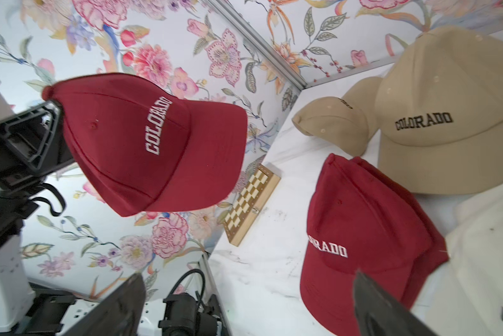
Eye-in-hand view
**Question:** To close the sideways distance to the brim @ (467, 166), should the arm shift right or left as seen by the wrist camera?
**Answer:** right

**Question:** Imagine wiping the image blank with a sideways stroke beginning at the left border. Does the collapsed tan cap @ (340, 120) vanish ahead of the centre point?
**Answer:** no

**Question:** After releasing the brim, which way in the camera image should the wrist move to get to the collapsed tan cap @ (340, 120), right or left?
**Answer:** left

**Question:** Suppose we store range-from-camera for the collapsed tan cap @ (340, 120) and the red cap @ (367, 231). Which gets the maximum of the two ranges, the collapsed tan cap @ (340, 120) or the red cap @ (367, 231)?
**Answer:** the collapsed tan cap

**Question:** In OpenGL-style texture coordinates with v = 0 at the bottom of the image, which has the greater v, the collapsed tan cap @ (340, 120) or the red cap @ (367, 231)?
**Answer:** the collapsed tan cap

